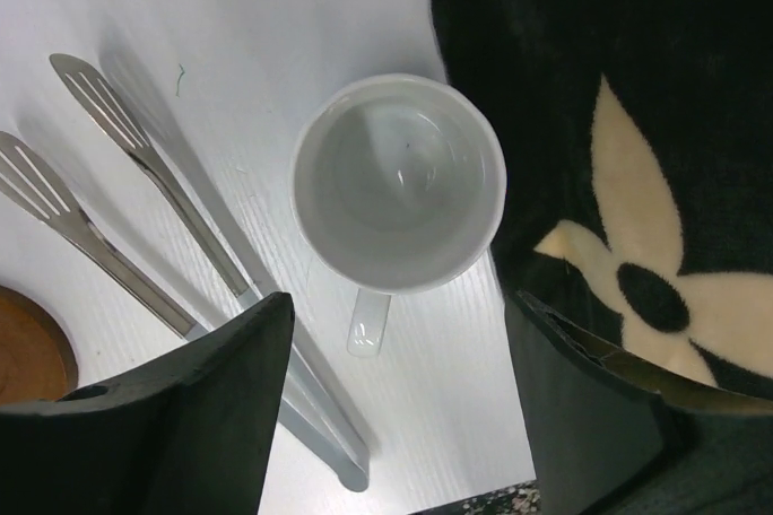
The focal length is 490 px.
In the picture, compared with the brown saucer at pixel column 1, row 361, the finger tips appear higher.
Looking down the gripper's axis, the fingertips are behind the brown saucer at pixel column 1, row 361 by 0.046 m.
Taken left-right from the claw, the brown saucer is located 0.236 m to the left.
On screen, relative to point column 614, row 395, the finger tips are higher.
